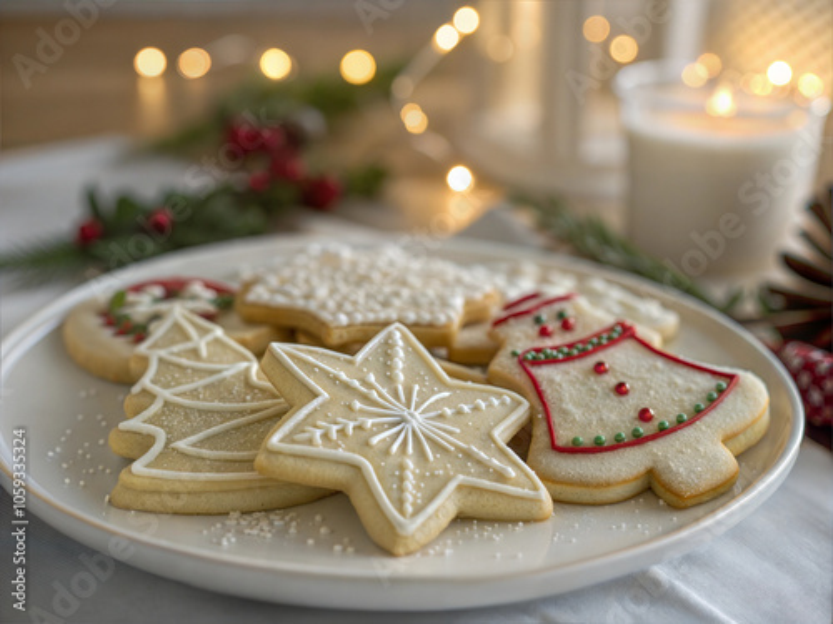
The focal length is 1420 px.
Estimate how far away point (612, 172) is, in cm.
65.6
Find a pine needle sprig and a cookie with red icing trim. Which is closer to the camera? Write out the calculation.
Pine needle sprig: pixel (615, 248), depth: about 54.0 cm
Cookie with red icing trim: pixel (622, 406), depth: about 40.8 cm
Compare the depths: 40.8 < 54.0
Closer to the camera: cookie with red icing trim
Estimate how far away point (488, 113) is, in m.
0.70
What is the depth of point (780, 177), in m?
0.57
